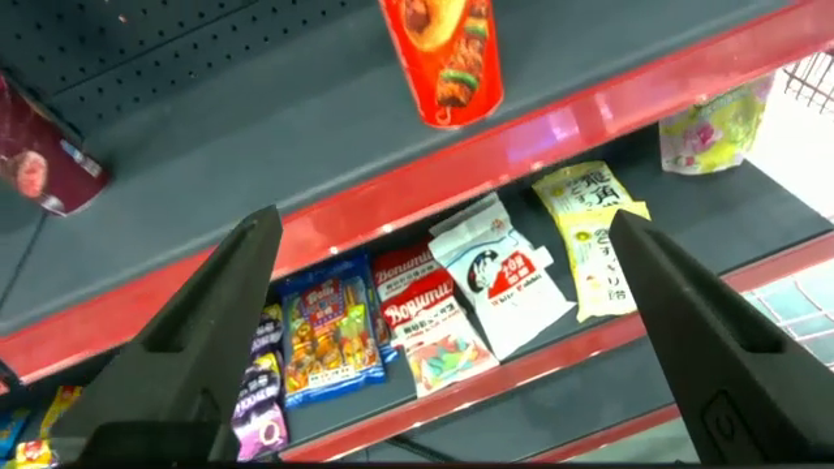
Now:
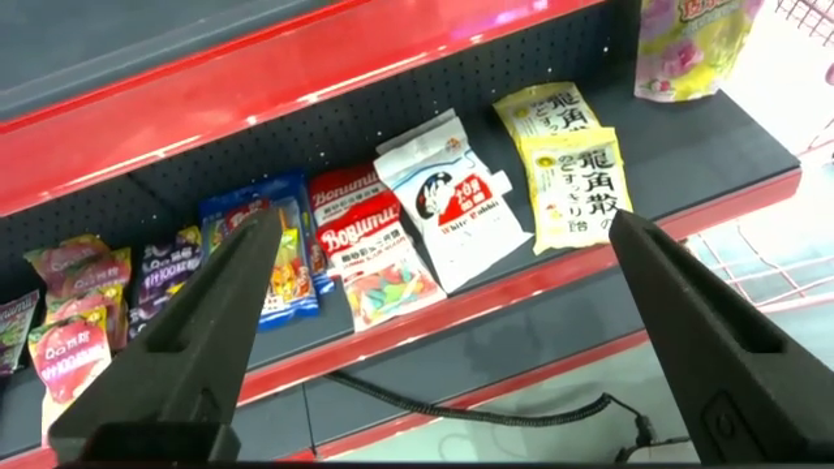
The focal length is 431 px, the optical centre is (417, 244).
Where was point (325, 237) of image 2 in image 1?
[388, 312]
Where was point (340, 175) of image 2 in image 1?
[399, 254]
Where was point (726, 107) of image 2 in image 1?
[752, 176]
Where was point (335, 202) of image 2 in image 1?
[395, 279]
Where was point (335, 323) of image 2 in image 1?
[399, 389]
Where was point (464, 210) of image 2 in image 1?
[511, 283]
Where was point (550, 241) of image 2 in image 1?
[592, 309]
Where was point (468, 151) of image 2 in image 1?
[511, 230]
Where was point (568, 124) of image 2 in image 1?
[602, 200]
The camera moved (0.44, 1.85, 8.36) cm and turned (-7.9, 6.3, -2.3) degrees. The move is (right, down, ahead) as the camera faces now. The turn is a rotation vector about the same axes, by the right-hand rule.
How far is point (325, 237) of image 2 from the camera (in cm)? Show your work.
In image 1: (388, 312)
Lens distortion: small
Corrected for the turn = (388, 312) rotated by (7.9, -6.3, 2.3) degrees = (339, 250)
Parallax in x = 339 − 325 = 14 px
Pixels from centre = 339 − 417 = -78 px
Depth = (focal length × move right − pixels from centre × move ahead) ÷ parallax = (431 × 0.44 − (-78) × 8.36) ÷ 14 = (189.64 − (-652.08)) ÷ 14 = 841.72 ÷ 14 = 60.1 cm
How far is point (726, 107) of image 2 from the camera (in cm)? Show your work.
In image 1: (752, 176)
Lens distortion: small
Corrected for the turn = (752, 176) rotated by (7.9, -6.3, 2.3) degrees = (693, 133)
Parallax in x = 693 − 726 = -33 px
Pixels from centre = 693 − 417 = 276 px
Depth = (focal length × move right − pixels from centre × move ahead) ÷ parallax = (431 × 0.44 − 276 × 8.36) ÷ (-33) = (189.64 − 2307.36) ÷ (-33) = -2117.72 ÷ (-33) = 64.2 cm
